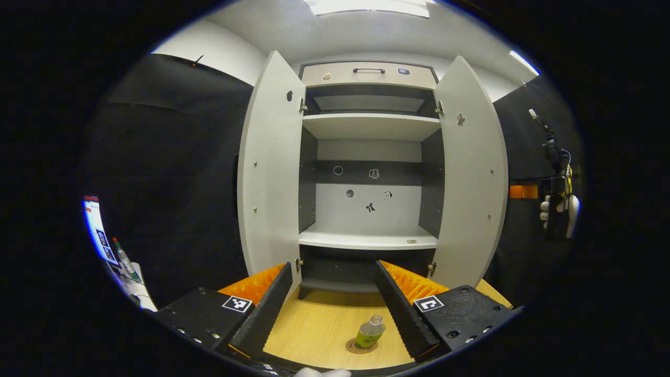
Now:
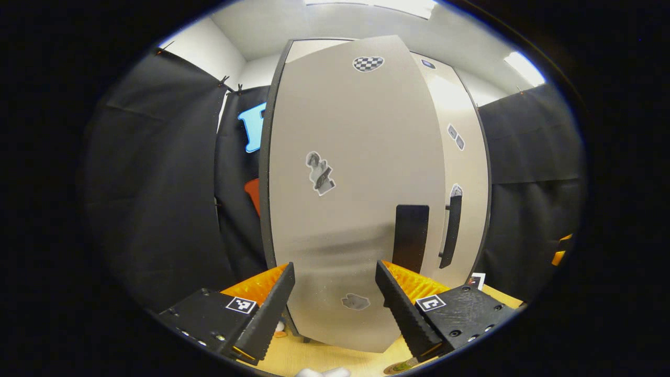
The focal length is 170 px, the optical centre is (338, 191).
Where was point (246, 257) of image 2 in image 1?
hidden
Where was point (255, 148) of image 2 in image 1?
hidden
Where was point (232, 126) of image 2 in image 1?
hidden
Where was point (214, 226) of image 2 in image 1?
hidden
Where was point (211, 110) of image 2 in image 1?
hidden
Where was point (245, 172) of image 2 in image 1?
hidden
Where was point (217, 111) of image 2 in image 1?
hidden
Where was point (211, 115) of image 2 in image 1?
hidden
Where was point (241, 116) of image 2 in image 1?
hidden
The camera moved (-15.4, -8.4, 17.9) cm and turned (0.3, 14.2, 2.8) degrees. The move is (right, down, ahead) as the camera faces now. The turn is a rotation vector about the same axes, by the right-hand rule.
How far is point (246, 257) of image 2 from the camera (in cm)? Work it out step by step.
Same point in image 1: hidden, so can't triangulate
Depth by eye ~ 87.2 cm
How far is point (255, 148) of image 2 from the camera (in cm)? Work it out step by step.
Same point in image 1: hidden, so can't triangulate
Depth by eye ~ 83.6 cm
